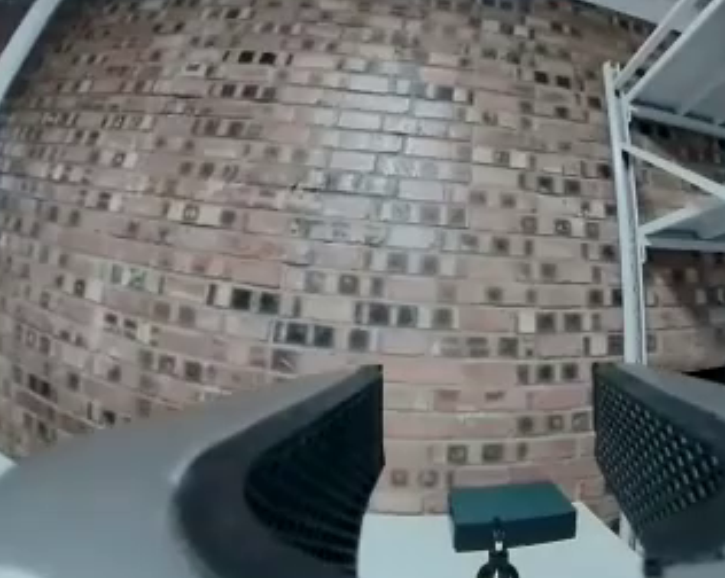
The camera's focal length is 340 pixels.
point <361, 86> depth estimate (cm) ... 87
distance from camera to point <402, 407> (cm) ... 78
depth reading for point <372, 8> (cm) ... 89
